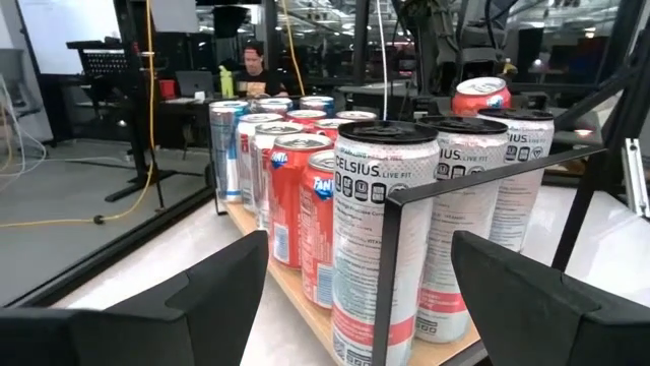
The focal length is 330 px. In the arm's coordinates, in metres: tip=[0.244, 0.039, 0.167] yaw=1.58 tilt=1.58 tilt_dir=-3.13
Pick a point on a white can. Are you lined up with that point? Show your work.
White can: at (531, 128)
Going straight down, the gripper lands: below the picture
Gap right in the picture ≈ 0.132 m
Gap up in the picture ≈ 0.136 m
Picture right, in the arm's axes = (cos(yaw), sin(yaw)) = (cos(1.58), sin(1.58)) = (-0.009, 1.000)
Picture up, in the arm's axes = (-sin(yaw), cos(yaw)) = (-1.000, -0.009)
Move = gap right × picture right + gap up × picture up = 0.132 × (-0.009, 1.000) + 0.136 × (-1.000, -0.009) = (-0.137, 0.131) m
Target = tip + move = (0.244, 0.039) + (-0.137, 0.131) = (0.107, 0.170) m
Length of the move = √((-0.137)² + 0.131²) = 0.190 m
Lined up (within 0.02 m)? 0.190 ≥ 0.02, so no
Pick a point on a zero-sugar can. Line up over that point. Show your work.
Zero-sugar can: at (317, 187)
Going straight down, the gripper lands: below the picture
Gap right in the picture ≈ -0.018 m
Gap up in the picture ≈ 0.118 m
Picture right, in the arm's axes = (cos(yaw), sin(yaw)) = (cos(1.58), sin(1.58)) = (-0.009, 1.000)
Picture up, in the arm's axes = (-sin(yaw), cos(yaw)) = (-1.000, -0.009)
Move = gap right × picture right + gap up × picture up = -0.018 × (-0.009, 1.000) + 0.118 × (-1.000, -0.009) = (-0.118, -0.019) m
Target = tip + move = (0.244, 0.039) + (-0.118, -0.019) = (0.126, 0.020) m
Length of the move = √((-0.118)² + (-0.019)²) = 0.120 m
Lined up before the move (within 0.02 m)? 0.120 ≥ 0.02, so no
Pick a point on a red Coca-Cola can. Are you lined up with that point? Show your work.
Red Coca-Cola can: at (295, 146)
Going straight down, the gripper lands: below the picture
Gap right in the picture ≈ -0.039 m
Gap up in the picture ≈ 0.180 m
Picture right, in the arm's axes = (cos(yaw), sin(yaw)) = (cos(1.58), sin(1.58)) = (-0.009, 1.000)
Picture up, in the arm's axes = (-sin(yaw), cos(yaw)) = (-1.000, -0.009)
Move = gap right × picture right + gap up × picture up = -0.039 × (-0.009, 1.000) + 0.180 × (-1.000, -0.009) = (-0.180, -0.041) m
Target = tip + move = (0.244, 0.039) + (-0.180, -0.041) = (0.064, -0.002) m
Length of the move = √((-0.180)² + (-0.041)²) = 0.185 m
Lined up (within 0.02 m)? 0.185 ≥ 0.02, so no
